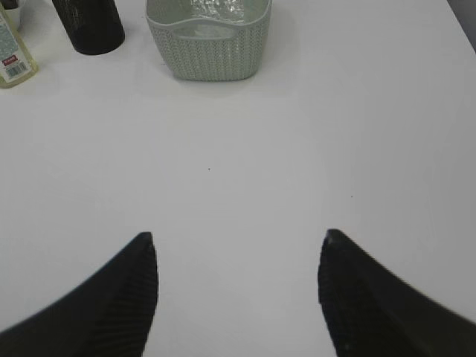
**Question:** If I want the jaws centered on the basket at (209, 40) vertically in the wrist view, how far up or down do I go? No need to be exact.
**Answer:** Seen from the wrist camera, the basket at (209, 40) sits off the gripper axis vertically, at 1 inch up.

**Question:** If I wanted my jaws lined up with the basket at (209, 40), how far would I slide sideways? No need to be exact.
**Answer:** Lining my fingers up with the basket at (209, 40) takes a sideways move of 1 inch to the left.

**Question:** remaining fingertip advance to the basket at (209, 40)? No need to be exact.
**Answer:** Projected onto the approach axis, the distance from the fingertips to the basket at (209, 40) comes to 14 inches.

